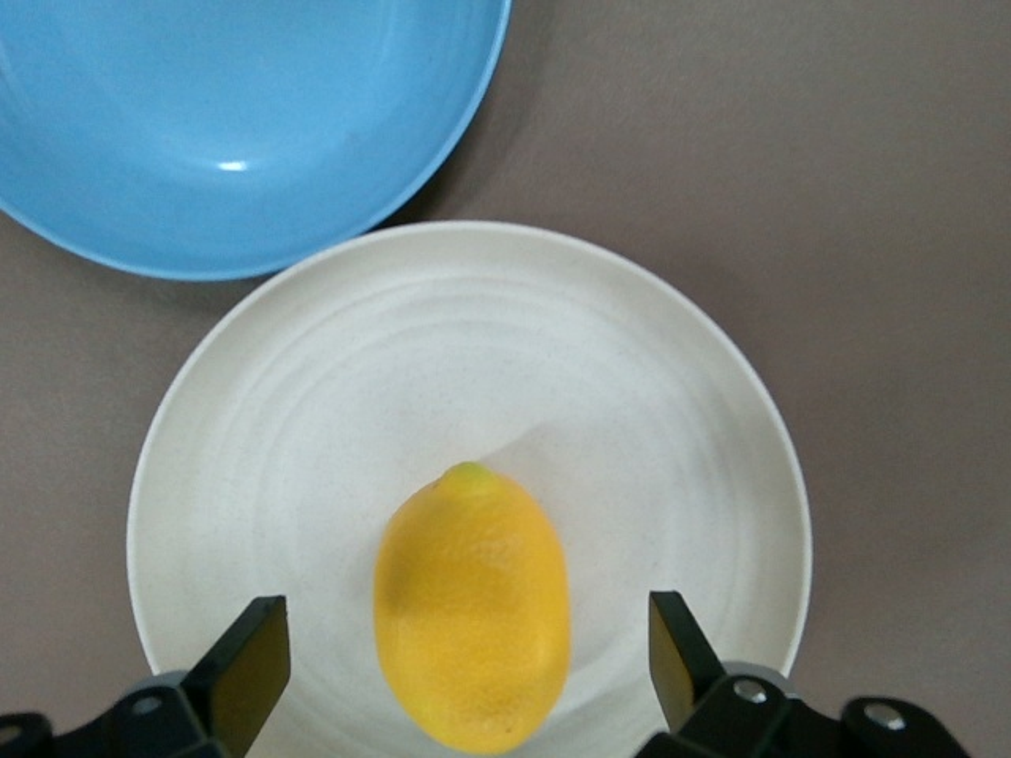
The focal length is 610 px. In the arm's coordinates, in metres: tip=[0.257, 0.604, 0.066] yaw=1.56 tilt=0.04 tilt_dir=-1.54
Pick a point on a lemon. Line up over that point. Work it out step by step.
Lemon: pixel (473, 610)
Going straight down, the gripper lands at: (472, 586)
Error right in the image ≈ 0.000 m
Error up in the image ≈ -0.007 m
Image right, in the arm's axes = (cos(yaw), sin(yaw)) = (cos(1.56), sin(1.56)) = (0.011, 1.000)
Image up, in the arm's axes = (-sin(yaw), cos(yaw)) = (-1.000, 0.011)
Move = error right × image right + error up × image up = 0.000 × (0.011, 1.000) + (-0.007) × (-1.000, 0.011) = (0.007, 0.000) m
New position = tip + move = (0.257, 0.604) + (0.007, 0.000) = (0.264, 0.604) m
Distance to move = √(0.007² + 0.000²) = 0.007 m
Lined up to begin with (within 0.02 m)? 0.007 < 0.02, so yes
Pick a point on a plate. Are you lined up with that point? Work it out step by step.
Plate: pixel (316, 428)
Going straight down, the gripper lands at: (472, 586)
Error right in the image ≈ -0.059 m
Error up in the image ≈ 0.037 m
Image right, in the arm's axes = (cos(yaw), sin(yaw)) = (cos(1.56), sin(1.56)) = (0.011, 1.000)
Image up, in the arm's axes = (-sin(yaw), cos(yaw)) = (-1.000, 0.011)
Move = error right × image right + error up × image up = -0.059 × (0.011, 1.000) + 0.037 × (-1.000, 0.011) = (-0.038, -0.059) m
New position = tip + move = (0.257, 0.604) + (-0.038, -0.059) = (0.219, 0.545) m
Distance to move = √((-0.038)² + (-0.059)²) = 0.070 m
Lined up (within 0.02 m)? 0.070 ≥ 0.02, so no
